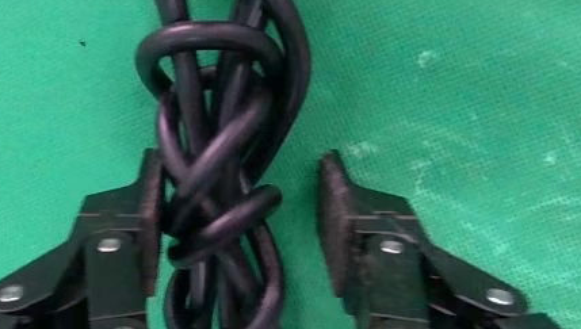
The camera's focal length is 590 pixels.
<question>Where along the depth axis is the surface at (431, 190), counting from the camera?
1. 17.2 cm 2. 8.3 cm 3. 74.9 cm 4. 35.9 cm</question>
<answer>1. 17.2 cm</answer>
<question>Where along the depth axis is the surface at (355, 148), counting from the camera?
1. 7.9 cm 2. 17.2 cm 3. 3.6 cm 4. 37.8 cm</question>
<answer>2. 17.2 cm</answer>
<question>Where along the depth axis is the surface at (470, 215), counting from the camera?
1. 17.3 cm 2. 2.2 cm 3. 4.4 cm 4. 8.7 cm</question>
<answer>1. 17.3 cm</answer>
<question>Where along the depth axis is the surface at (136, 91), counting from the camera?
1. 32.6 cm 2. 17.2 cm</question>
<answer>2. 17.2 cm</answer>
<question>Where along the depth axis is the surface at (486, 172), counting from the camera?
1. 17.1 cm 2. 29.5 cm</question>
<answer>1. 17.1 cm</answer>
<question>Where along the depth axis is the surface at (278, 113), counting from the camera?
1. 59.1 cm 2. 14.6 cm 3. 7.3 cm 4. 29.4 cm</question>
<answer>2. 14.6 cm</answer>
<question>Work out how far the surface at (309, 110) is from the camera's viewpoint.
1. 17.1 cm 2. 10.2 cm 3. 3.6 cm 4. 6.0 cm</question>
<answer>1. 17.1 cm</answer>
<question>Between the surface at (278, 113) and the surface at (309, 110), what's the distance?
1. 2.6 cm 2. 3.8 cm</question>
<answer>1. 2.6 cm</answer>
